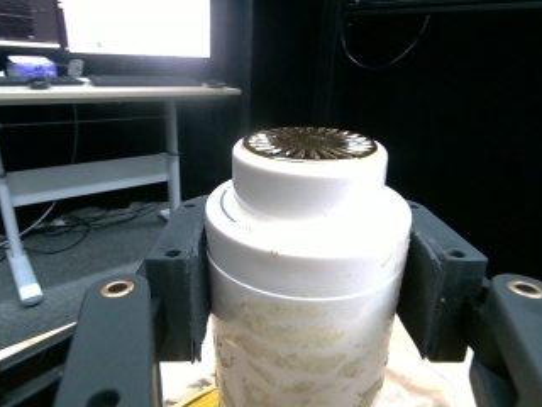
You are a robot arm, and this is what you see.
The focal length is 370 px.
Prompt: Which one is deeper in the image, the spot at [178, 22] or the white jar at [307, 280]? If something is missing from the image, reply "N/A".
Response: the spot at [178, 22]

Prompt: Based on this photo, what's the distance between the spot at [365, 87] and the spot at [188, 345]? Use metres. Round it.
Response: about 1.4 m

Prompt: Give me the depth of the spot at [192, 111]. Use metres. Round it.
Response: about 2.0 m

